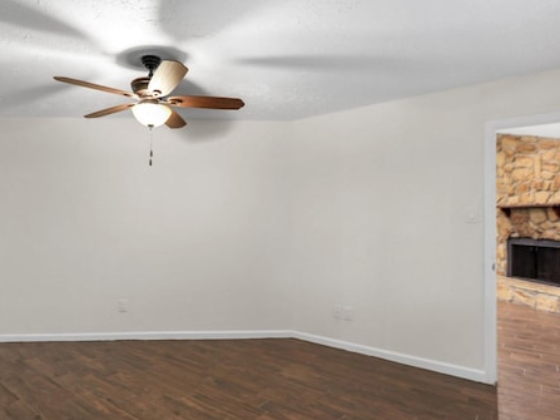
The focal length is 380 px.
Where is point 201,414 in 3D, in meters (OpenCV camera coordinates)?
(-0.51, 1.32, 2.39)

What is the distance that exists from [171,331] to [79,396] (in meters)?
1.43

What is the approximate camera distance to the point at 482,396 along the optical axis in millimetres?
2912

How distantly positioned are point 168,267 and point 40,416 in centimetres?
190

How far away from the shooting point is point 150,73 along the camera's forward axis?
2.57m

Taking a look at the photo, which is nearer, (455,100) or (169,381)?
(169,381)

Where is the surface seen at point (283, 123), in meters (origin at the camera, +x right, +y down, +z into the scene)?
(0.02, -0.91, 4.14)

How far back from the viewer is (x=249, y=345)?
3.80 m

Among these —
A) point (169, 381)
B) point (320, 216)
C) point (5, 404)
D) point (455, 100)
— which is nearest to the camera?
point (5, 404)

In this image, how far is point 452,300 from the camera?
336cm

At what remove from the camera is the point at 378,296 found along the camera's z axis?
3.67 metres

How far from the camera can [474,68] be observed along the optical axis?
2953 millimetres

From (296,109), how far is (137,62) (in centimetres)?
166

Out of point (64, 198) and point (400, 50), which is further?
point (64, 198)

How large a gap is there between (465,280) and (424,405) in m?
1.10

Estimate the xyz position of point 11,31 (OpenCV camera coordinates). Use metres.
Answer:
(-1.55, -1.03, 2.07)

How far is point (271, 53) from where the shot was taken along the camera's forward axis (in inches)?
99.2

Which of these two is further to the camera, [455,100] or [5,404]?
[455,100]

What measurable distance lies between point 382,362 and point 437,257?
3.42 ft

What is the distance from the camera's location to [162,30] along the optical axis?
7.13ft

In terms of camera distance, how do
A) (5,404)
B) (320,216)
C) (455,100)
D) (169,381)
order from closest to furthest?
(5,404) < (169,381) < (455,100) < (320,216)

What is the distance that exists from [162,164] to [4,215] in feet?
5.58

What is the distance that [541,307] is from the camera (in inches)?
231
